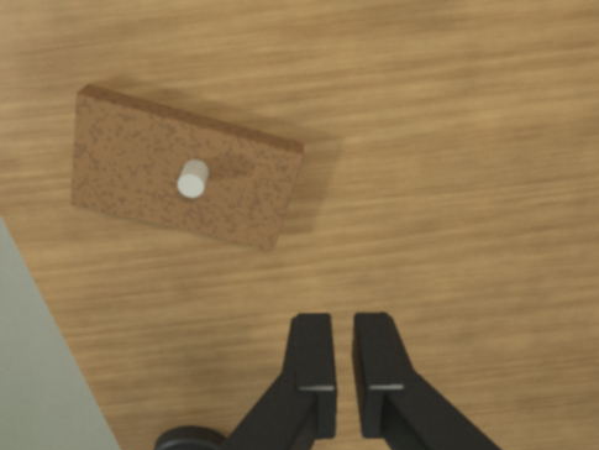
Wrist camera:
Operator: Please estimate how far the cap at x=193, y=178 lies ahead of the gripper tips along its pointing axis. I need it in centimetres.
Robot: ~21.4 cm
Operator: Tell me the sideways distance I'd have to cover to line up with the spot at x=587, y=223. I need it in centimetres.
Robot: 23.9 cm to the right
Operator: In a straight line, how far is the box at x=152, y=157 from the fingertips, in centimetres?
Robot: ~26.7 cm
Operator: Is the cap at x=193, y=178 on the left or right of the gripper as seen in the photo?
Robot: left
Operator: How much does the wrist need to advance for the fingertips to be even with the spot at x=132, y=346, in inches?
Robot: ~10.7 in
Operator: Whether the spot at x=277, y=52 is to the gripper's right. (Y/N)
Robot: N
